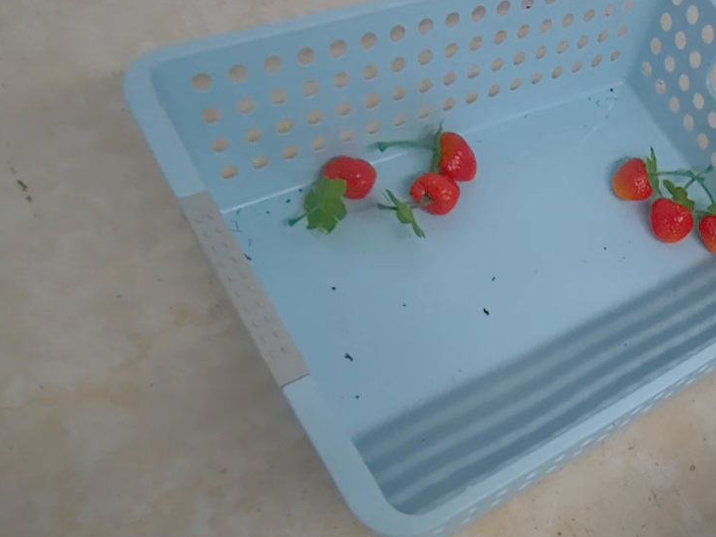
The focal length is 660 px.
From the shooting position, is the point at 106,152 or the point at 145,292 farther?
the point at 106,152

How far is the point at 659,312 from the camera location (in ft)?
1.10

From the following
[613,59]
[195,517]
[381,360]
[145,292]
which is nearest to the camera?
[195,517]

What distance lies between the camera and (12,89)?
410 millimetres

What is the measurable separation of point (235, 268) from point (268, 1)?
0.24 m

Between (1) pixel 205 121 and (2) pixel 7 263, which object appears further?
(2) pixel 7 263

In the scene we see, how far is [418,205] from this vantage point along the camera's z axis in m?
0.36

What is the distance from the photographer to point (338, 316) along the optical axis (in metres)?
0.34

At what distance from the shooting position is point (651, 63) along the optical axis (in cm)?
39.6

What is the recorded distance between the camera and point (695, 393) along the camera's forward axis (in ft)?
1.03

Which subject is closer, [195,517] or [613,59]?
[195,517]

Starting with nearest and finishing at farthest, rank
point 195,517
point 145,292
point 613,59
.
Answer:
1. point 195,517
2. point 145,292
3. point 613,59

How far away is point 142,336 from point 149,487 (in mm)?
66

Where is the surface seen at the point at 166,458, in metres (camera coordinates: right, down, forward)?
(-0.075, 0.077, 0.310)

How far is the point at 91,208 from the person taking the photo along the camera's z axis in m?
0.37

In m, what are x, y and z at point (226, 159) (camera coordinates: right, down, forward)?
(-0.052, -0.043, 0.350)

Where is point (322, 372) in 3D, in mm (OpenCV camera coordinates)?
(-14, 46, 324)

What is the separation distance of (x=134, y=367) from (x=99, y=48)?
173 mm

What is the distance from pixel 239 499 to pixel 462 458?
0.10 m

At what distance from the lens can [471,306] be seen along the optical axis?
341 mm

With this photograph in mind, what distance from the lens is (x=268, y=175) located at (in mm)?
366

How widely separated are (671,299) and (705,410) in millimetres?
63

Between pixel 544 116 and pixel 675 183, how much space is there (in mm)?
88
